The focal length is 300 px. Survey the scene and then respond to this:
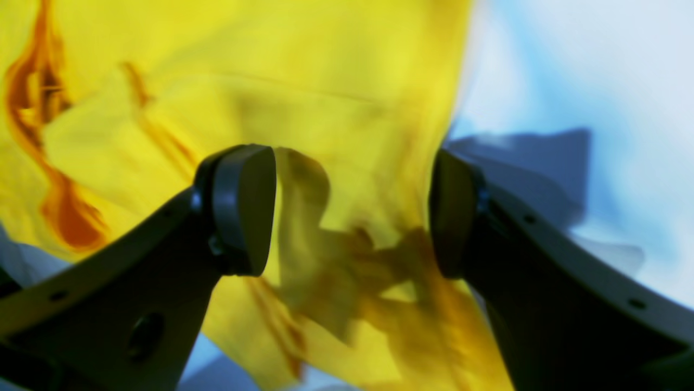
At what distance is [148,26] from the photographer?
0.135 meters

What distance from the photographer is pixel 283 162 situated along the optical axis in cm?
12.1

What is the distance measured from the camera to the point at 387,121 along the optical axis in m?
0.100

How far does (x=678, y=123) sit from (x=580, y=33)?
36 millimetres

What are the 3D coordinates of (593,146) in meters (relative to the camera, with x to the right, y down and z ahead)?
(0.074, -0.015, 0.088)

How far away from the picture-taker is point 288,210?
124 mm

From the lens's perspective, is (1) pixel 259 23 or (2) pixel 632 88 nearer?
(2) pixel 632 88

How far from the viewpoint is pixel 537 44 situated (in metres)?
0.087

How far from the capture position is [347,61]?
0.100m

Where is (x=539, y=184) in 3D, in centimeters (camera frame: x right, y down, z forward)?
(6.3, -0.4, 9.7)

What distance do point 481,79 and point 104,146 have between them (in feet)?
0.541

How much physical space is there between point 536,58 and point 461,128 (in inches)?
1.12

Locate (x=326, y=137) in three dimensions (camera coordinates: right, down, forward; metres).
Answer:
(-0.008, -0.022, 0.110)

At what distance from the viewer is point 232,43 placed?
4.62 inches

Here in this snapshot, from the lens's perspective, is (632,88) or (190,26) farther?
(190,26)

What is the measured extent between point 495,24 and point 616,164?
0.181ft

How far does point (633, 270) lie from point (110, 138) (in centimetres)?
21.3

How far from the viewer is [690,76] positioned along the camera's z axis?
0.075 meters

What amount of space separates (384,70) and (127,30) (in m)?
0.130

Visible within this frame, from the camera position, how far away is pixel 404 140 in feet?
0.328

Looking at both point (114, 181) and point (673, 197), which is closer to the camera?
point (673, 197)
